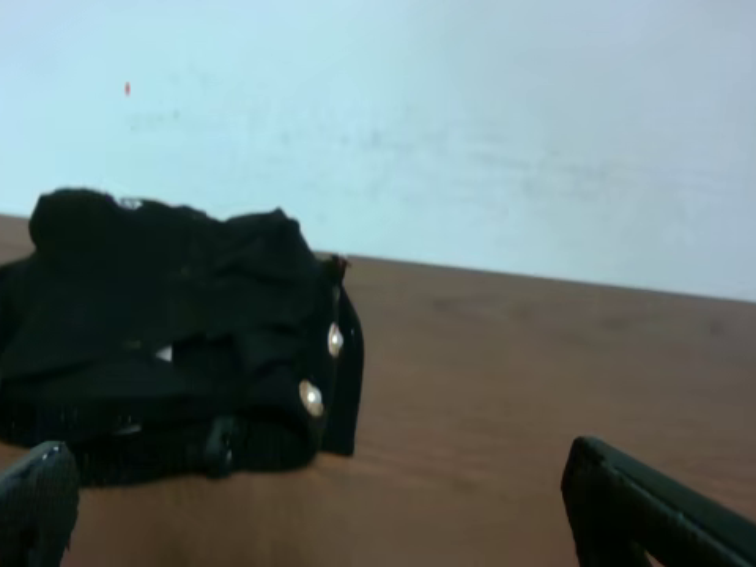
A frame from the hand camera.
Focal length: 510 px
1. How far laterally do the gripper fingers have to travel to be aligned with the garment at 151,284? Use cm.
11.4 cm to the left.
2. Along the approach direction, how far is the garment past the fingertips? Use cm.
Roughly 25.8 cm.
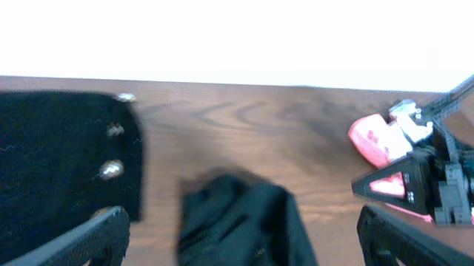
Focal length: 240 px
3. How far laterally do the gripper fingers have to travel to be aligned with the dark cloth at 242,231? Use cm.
0.6 cm to the right.
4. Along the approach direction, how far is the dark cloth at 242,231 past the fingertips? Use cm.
Roughly 18.4 cm.
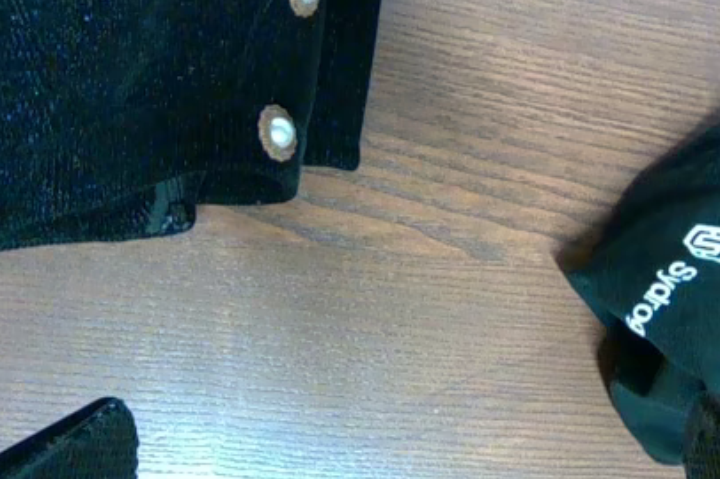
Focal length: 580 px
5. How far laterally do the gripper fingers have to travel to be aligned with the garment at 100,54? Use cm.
12.8 cm to the left.
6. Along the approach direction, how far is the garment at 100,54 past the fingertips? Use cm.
Roughly 18.2 cm.
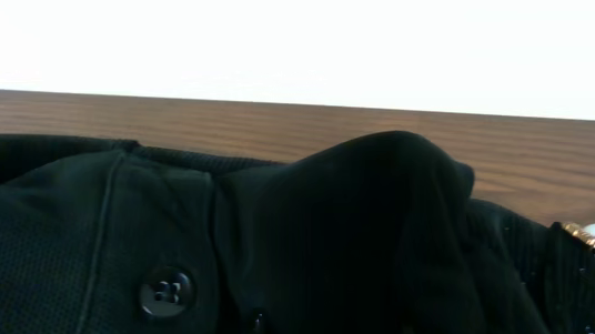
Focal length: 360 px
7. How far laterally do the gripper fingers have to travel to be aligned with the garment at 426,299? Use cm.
2.5 cm to the right.
